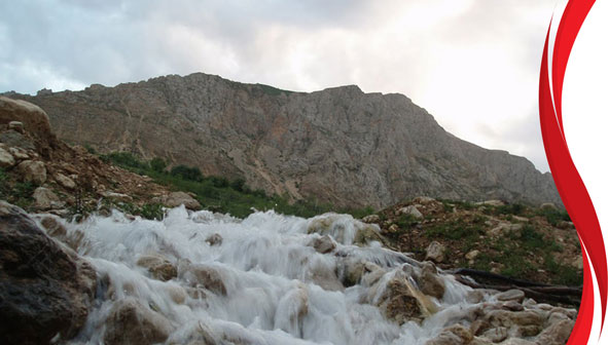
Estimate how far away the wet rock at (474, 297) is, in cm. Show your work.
Opposite edges: (466, 298), (484, 298)
Actual size ≈ 33.8 cm
Apparent size = 484 - 466 = 18 px
Focal length ≈ 370 px
Distance = focal length · actual size / apparent size = 370 · 33.8 / 18 = 694.8 cm
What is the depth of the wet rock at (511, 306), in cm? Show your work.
Opposite edges: (502, 304), (524, 308)
Actual size ≈ 34.8 cm
Apparent size = √((524 - 502)² + (308 - 304)²) = 22 px
Distance = focal length · actual size / apparent size = 370 · 34.8 / 22 = 585.3 cm
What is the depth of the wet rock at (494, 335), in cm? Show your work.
Opposite edges: (480, 336), (506, 328)
Actual size ≈ 36.4 cm
Apparent size = √((506 - 480)² + (336 - 328)²) = 27 px
Distance = focal length · actual size / apparent size = 370 · 36.4 / 27 = 498.8 cm
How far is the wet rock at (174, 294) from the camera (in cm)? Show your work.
Opposite edges: (164, 286), (186, 300)
Actual size ≈ 34.4 cm
Apparent size = √((186 - 164)² + (300 - 286)²) = 26 px
Distance = focal length · actual size / apparent size = 370 · 34.4 / 26 = 489.5 cm
